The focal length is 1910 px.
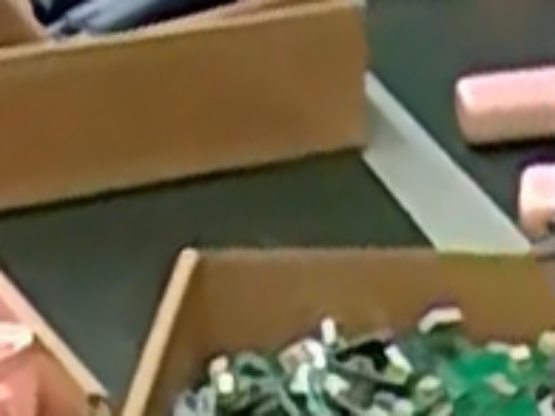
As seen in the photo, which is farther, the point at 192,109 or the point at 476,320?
the point at 192,109

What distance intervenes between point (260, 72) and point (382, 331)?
0.214m

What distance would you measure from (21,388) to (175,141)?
10.89 inches

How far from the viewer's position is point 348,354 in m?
0.627

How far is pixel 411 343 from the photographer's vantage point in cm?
64.3

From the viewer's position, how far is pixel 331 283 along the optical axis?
671 millimetres

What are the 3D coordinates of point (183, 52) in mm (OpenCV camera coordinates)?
(-40, -66, 817)

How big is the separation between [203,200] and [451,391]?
247 millimetres

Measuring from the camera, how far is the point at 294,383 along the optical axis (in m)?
0.607

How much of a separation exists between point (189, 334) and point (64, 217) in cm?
20.2

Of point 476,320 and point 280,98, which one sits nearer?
point 476,320

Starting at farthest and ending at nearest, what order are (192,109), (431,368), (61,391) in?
(192,109) > (431,368) > (61,391)

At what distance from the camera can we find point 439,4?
1169 millimetres

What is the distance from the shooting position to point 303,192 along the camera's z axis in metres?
0.852

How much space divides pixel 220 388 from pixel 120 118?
0.231 m

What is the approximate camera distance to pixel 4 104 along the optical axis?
0.758m

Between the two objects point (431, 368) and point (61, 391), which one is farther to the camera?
point (431, 368)

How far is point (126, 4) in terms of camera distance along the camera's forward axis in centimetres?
88.1

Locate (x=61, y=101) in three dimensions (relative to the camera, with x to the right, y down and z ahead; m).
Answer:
(-0.087, -0.043, 0.776)

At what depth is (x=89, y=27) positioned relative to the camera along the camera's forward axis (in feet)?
2.869

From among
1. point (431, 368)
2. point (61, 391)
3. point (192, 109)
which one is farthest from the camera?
point (192, 109)

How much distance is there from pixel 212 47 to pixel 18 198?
0.106 metres

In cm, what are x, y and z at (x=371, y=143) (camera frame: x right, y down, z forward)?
(4.2, -2.9, 85.9)
